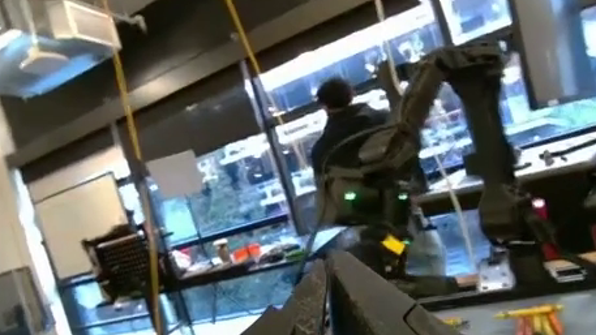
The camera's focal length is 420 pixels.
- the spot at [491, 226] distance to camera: 68.9 centimetres
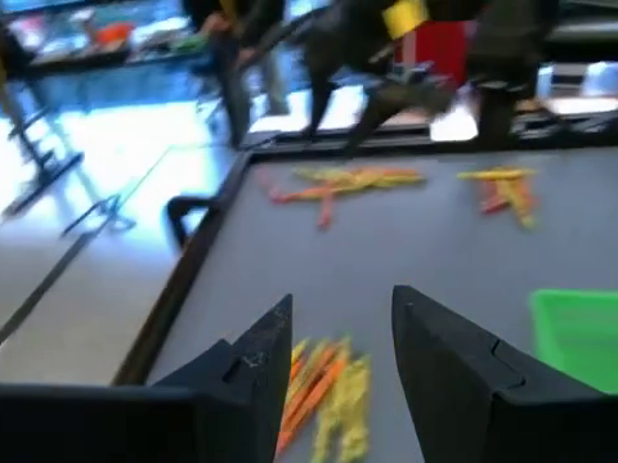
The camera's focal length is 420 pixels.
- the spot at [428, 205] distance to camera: 50.8 centimetres
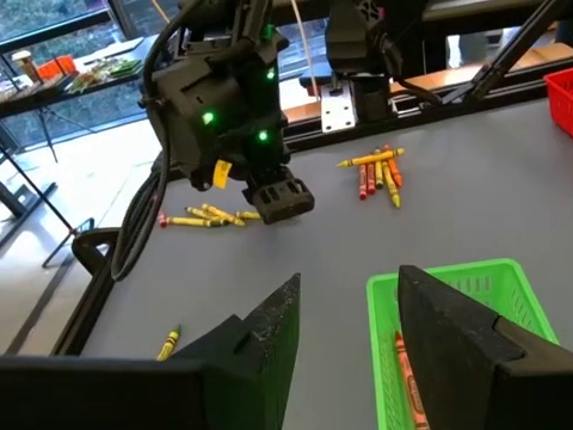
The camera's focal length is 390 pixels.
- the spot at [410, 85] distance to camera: 57.9 centimetres
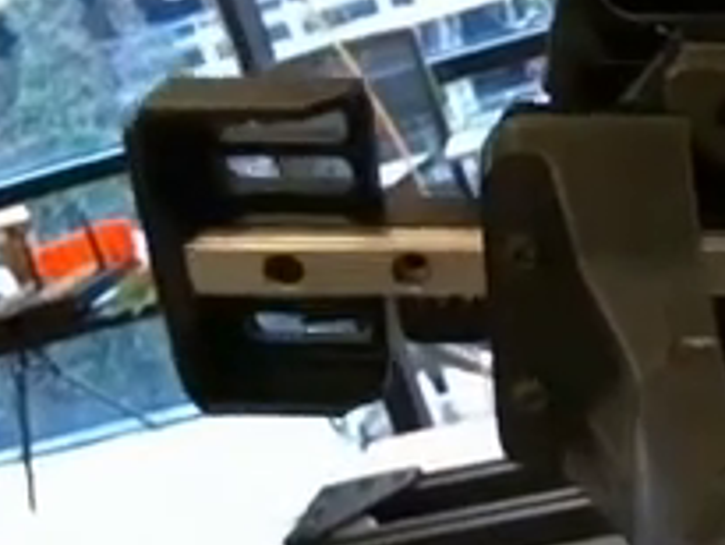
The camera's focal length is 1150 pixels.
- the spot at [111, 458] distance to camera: 378.1 centimetres
